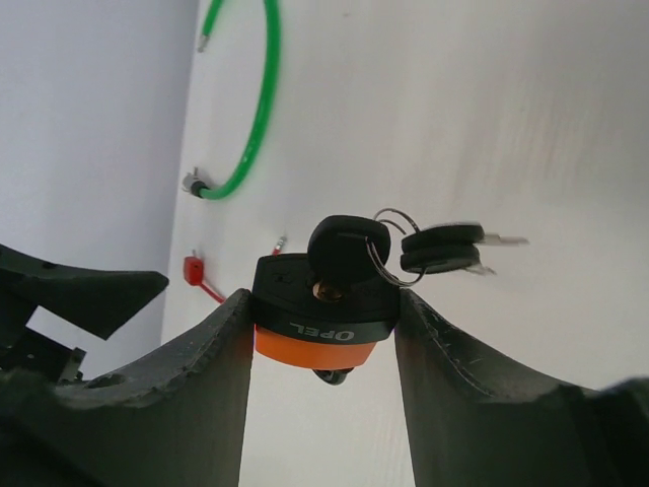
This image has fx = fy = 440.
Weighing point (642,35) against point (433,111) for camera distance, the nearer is point (642,35).
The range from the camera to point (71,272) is 29 centimetres.
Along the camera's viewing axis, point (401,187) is 26 centimetres out.
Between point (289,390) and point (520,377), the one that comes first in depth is point (520,377).
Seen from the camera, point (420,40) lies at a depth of 26 centimetres.
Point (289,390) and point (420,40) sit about 28 centimetres from each other.
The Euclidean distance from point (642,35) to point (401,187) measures 13 centimetres.
